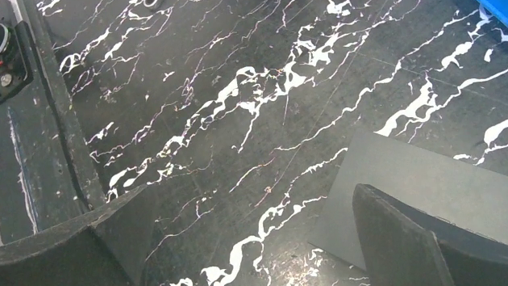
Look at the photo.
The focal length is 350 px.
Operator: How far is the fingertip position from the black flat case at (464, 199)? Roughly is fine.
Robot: approximately 17 cm
